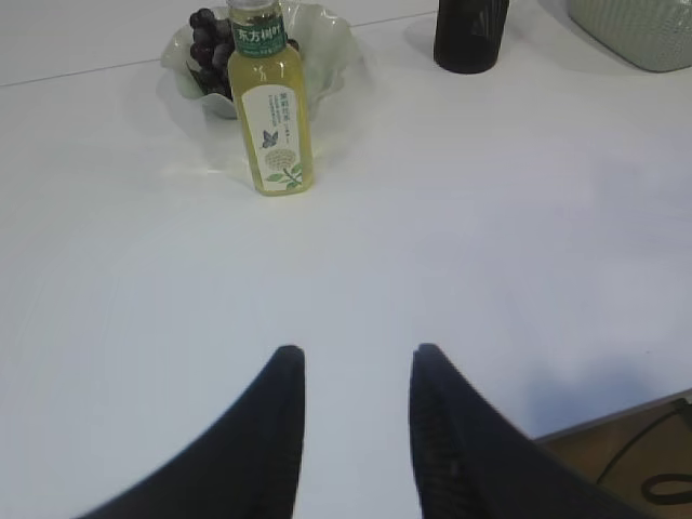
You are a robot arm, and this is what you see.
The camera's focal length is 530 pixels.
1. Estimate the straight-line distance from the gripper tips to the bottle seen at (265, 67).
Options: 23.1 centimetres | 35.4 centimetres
35.4 centimetres
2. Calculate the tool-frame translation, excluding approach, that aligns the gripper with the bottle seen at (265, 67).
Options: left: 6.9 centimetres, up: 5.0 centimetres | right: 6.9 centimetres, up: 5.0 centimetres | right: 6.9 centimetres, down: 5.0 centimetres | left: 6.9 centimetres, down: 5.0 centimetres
left: 6.9 centimetres, up: 5.0 centimetres
